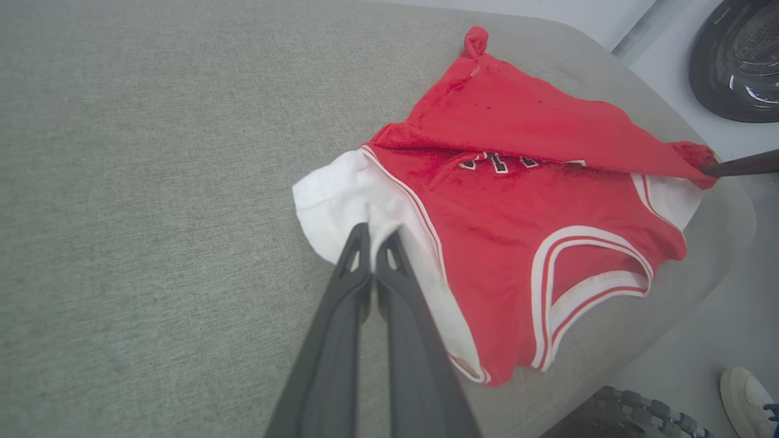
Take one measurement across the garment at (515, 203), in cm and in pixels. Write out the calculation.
True size ≈ 23.1 cm
Endpoints: (422, 98), (602, 301)
Size in the image = √((602 − 422)² + (301 − 98)²) = 271 px
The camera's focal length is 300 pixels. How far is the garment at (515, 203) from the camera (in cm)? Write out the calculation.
Depth = focal length × true size / size in the image = 300 × 23.1 / 271 = 25.6 cm
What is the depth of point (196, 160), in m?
0.198
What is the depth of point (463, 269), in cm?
21.1
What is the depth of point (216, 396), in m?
0.146
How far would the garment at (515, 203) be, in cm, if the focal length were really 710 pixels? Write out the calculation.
Depth = focal length × true size / size in the image = 710 × 23.1 / 271 = 60.5 cm
